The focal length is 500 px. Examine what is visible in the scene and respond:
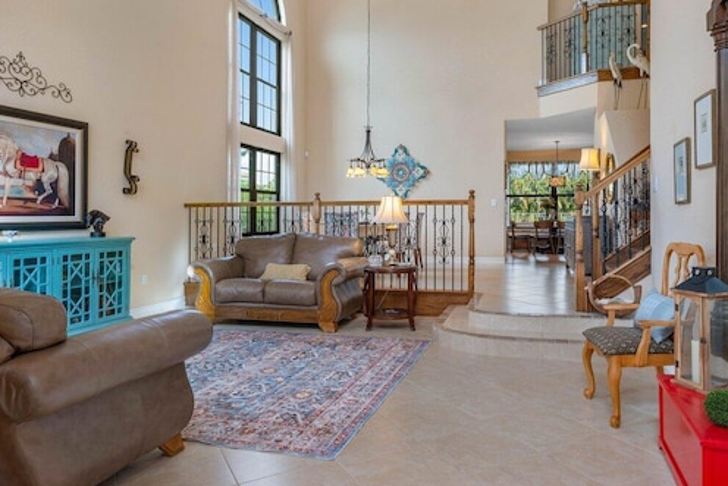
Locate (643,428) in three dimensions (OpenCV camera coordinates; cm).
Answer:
(156, 103, 270)

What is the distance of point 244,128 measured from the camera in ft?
26.5

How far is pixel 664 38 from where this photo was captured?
3.73 metres

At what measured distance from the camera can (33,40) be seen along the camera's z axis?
4686 millimetres

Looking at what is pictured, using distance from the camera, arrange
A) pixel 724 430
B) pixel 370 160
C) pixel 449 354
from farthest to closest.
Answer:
pixel 370 160 > pixel 449 354 > pixel 724 430

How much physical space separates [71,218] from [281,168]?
14.7 ft

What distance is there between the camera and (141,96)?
234 inches

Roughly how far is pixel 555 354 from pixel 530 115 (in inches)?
215

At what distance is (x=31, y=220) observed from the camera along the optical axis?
4714mm

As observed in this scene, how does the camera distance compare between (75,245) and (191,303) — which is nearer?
(75,245)

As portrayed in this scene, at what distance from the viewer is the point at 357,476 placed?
7.57 feet

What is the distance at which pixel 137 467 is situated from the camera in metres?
2.47

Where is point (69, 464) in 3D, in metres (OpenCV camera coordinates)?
(-1.08, 0.81, 1.97)

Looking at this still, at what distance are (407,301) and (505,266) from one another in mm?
3206

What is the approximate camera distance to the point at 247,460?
2.50m

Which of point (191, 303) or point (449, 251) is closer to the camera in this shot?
point (191, 303)

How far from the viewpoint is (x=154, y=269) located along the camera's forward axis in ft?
20.3

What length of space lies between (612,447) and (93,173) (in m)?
5.25

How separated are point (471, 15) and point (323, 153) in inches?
148

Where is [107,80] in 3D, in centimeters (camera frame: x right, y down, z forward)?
(-272, -175, 549)

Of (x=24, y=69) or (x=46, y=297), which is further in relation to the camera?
(x=24, y=69)

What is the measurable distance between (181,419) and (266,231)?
616 cm

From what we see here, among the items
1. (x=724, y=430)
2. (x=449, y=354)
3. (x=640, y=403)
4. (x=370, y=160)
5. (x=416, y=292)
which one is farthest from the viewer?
(x=370, y=160)
